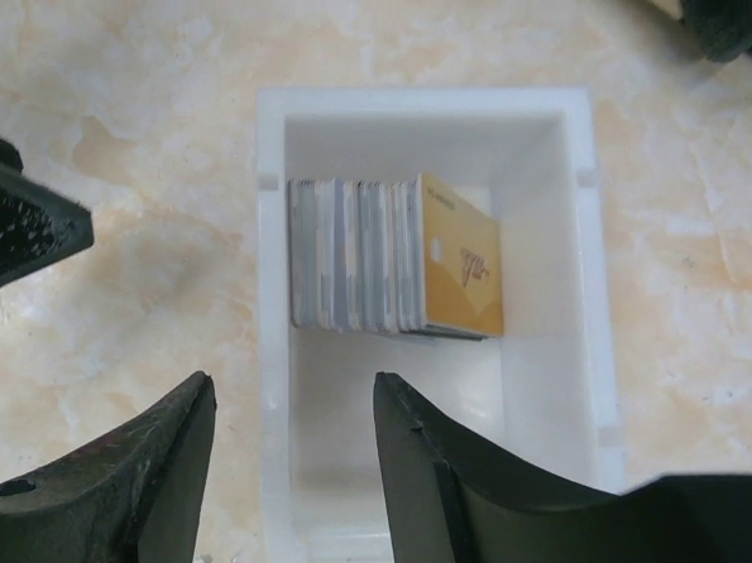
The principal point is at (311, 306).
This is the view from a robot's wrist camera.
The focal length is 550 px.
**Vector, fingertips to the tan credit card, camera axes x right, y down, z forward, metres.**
0.064, -0.050, 0.070

